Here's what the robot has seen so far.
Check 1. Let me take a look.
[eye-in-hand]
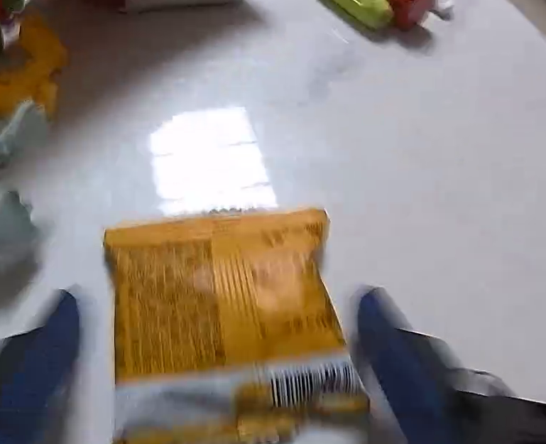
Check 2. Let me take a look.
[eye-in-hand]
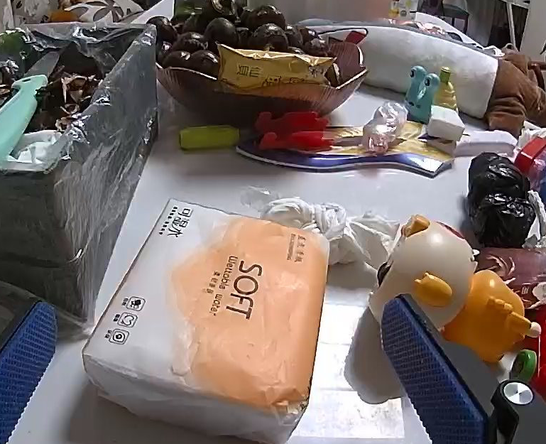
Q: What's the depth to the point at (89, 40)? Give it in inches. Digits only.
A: 12
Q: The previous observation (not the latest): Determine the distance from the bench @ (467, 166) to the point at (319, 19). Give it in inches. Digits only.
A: 4
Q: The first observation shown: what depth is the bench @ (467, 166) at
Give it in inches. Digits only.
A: 7
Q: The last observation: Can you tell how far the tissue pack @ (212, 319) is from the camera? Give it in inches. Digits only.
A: 7
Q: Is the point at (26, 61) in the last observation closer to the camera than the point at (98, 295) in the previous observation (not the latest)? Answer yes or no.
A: no
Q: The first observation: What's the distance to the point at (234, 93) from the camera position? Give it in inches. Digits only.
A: 7
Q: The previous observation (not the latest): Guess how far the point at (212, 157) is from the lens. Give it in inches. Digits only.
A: 6
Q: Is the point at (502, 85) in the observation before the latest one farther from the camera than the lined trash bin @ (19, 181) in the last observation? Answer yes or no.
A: yes
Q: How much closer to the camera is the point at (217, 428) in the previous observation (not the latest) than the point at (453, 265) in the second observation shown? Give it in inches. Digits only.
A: 4
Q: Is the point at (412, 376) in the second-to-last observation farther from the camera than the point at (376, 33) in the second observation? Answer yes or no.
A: no
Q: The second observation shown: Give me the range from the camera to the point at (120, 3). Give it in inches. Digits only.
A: 82
